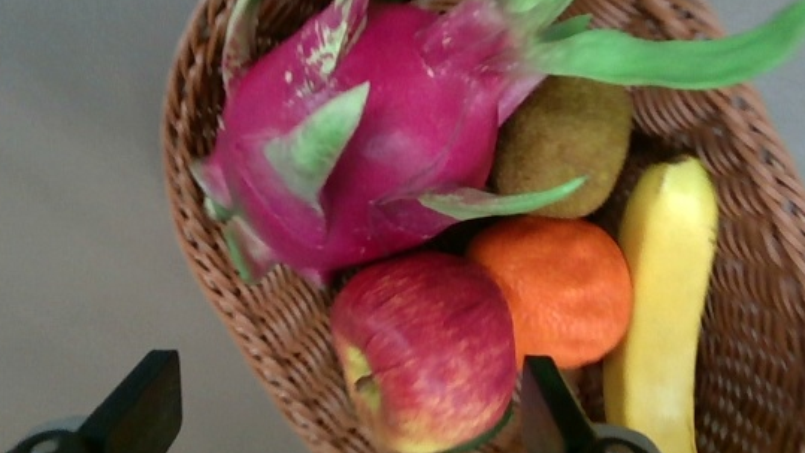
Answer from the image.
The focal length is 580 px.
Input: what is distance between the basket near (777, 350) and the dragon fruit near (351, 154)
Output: 0.213 metres
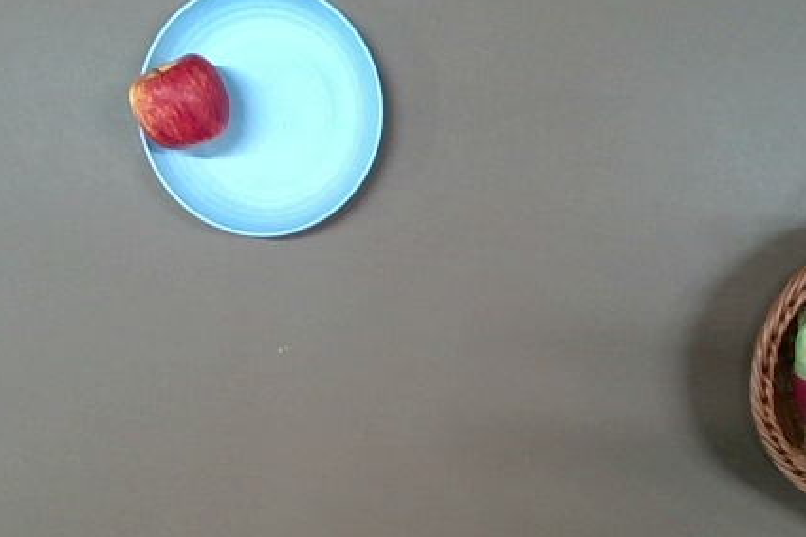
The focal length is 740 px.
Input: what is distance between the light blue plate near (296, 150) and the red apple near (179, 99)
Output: 0.104 metres
